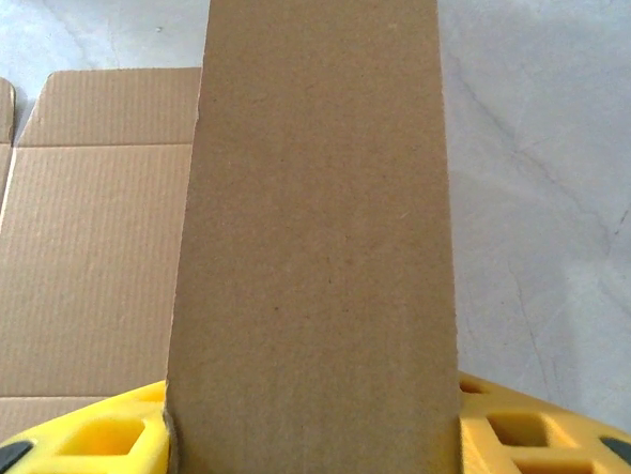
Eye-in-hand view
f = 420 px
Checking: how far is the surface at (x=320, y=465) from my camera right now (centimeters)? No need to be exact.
6 cm
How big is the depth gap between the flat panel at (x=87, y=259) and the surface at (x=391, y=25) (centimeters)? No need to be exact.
14 cm
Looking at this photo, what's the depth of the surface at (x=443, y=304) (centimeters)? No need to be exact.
7 cm
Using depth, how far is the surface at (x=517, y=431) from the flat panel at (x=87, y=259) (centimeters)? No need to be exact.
23 cm
